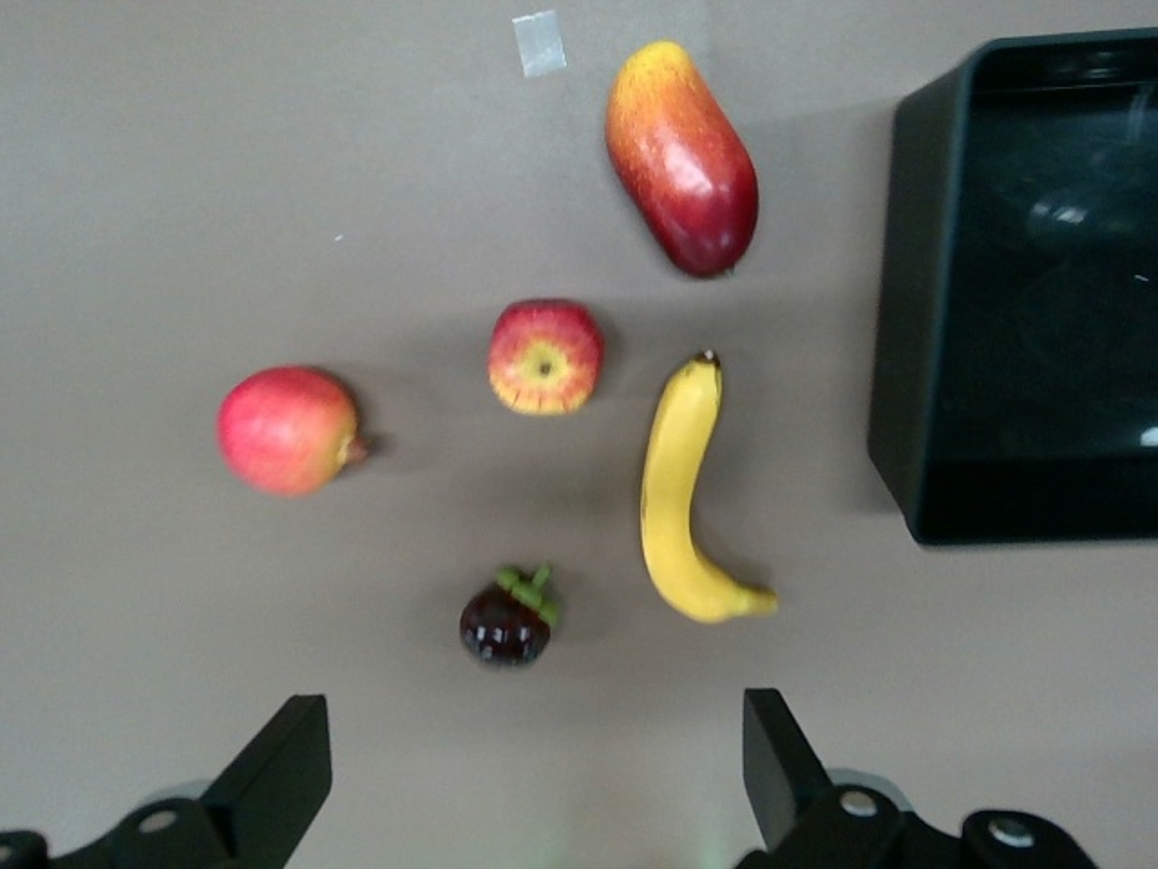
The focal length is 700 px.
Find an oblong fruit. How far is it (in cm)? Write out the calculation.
Pixel: (681, 162)
Opposite edges: (623, 66), (739, 256)
Size in the image = √((739 − 623)² + (256 − 66)²) = 223 px
Real size ≈ 11.5 cm
Depth = focal length × real size / size in the image = 700 × 11.5 / 223 = 36.1 cm
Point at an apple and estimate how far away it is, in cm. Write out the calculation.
Pixel: (545, 361)
Opposite edges: (489, 356), (603, 356)
Size in the image = 603 − 489 = 114 px
Real size ≈ 6.3 cm
Depth = focal length × real size / size in the image = 700 × 6.3 / 114 = 38.7 cm
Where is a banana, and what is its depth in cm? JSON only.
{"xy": [684, 578], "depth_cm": 45.8}
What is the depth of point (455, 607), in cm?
51.5
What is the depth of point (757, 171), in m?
0.41
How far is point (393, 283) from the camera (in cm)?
43.4
